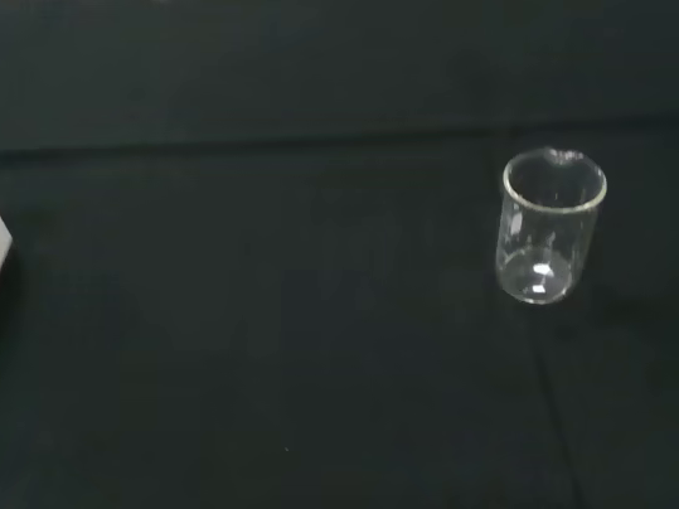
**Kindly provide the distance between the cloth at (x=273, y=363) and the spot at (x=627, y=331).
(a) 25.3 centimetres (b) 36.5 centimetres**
(a)

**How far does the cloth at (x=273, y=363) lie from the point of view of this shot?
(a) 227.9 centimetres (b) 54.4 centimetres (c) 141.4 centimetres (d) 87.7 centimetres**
(b)

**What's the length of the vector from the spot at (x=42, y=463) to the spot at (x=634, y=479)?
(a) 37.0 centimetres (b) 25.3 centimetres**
(a)

